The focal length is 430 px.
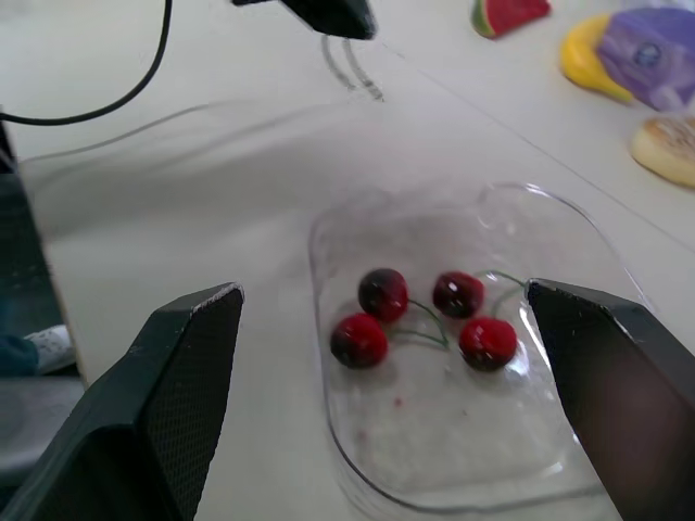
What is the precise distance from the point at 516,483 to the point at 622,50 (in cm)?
45.2

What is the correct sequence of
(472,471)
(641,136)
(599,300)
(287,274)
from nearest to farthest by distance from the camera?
(599,300) → (472,471) → (287,274) → (641,136)

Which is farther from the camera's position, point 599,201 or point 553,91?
point 553,91

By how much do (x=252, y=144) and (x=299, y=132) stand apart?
43mm

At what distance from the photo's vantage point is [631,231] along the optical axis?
1.051 feet

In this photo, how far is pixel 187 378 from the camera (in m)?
0.069

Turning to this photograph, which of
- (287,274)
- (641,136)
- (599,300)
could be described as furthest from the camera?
(641,136)

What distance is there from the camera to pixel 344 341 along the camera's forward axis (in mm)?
228

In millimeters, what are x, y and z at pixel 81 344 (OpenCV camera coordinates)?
(-154, 47, 247)

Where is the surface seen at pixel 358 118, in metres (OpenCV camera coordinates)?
(0.011, -0.135, 0.397)

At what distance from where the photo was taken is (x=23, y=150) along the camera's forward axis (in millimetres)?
353

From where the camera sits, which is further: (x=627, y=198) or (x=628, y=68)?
(x=628, y=68)

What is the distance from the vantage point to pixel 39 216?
310 millimetres

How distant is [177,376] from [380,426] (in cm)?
17.5

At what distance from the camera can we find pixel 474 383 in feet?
0.777

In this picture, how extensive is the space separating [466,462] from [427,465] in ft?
0.065

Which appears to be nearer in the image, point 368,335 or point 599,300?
point 599,300

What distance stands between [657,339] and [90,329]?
0.904 feet

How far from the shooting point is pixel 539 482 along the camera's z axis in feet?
0.674

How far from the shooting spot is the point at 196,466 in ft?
0.229

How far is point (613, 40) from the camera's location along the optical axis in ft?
1.464

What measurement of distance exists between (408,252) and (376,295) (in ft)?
0.202

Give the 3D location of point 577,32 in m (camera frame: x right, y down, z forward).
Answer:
(0.264, -0.266, 0.484)
